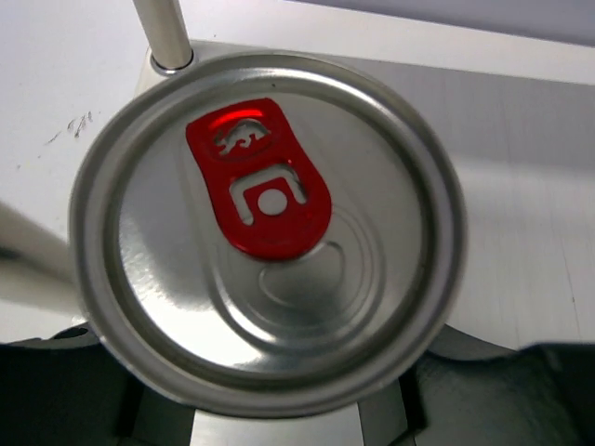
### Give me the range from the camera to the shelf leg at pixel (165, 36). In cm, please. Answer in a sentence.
Relative to the camera, the shelf leg at pixel (165, 36) sits at a depth of 21.2 cm.

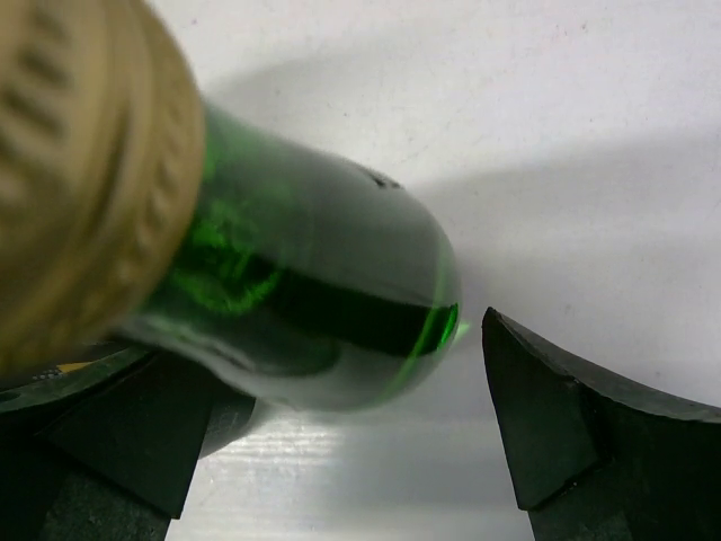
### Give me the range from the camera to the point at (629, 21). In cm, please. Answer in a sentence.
Relative to the camera, the point at (629, 21) sits at a depth of 19.8 cm.

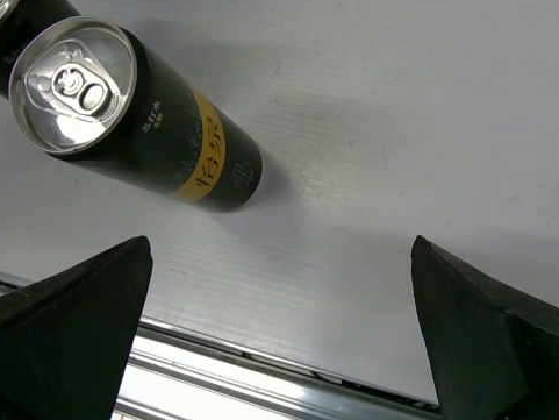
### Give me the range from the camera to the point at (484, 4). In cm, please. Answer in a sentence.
Relative to the camera, the point at (484, 4) sits at a depth of 27.9 cm.

